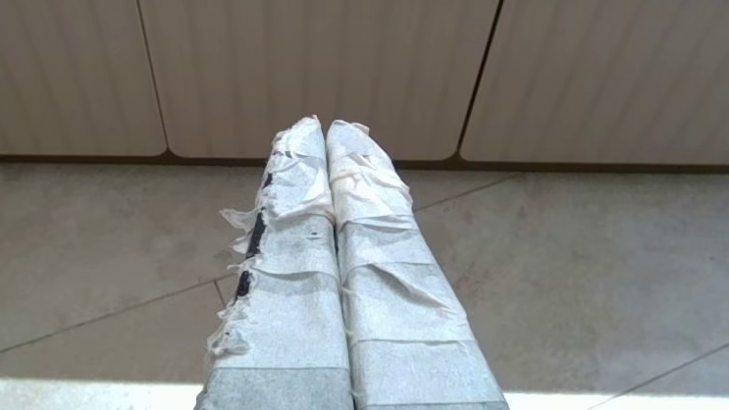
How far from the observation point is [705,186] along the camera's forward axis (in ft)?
3.458

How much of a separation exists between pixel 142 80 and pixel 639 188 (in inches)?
29.71

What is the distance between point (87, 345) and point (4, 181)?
0.335m

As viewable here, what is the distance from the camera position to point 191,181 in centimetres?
96.3

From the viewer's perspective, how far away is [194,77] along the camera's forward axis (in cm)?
81.2

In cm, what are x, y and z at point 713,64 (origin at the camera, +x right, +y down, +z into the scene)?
(43.1, -17.7, 86.1)

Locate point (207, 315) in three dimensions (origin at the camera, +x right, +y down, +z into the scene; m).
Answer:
(-0.209, 0.147, 0.832)

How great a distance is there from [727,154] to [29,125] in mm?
1011

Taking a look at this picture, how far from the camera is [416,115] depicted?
35.34 inches

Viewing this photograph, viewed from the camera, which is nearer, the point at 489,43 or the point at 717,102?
the point at 489,43

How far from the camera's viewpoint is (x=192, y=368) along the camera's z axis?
0.781 m

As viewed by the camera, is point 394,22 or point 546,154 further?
point 546,154

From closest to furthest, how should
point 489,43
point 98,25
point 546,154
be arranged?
point 98,25
point 489,43
point 546,154

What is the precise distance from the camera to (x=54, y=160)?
96.1 cm

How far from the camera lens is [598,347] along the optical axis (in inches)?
33.88

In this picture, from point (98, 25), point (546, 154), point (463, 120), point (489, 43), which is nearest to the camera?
point (98, 25)

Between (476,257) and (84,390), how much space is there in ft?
1.801

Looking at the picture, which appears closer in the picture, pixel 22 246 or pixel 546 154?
pixel 22 246

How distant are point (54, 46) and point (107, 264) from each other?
0.304 metres

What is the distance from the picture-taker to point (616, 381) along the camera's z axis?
834 mm

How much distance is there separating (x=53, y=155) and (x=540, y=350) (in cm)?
73.5

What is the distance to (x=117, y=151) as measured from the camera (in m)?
0.915

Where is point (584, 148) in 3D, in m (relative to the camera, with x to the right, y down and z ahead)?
(0.314, -0.083, 0.981)
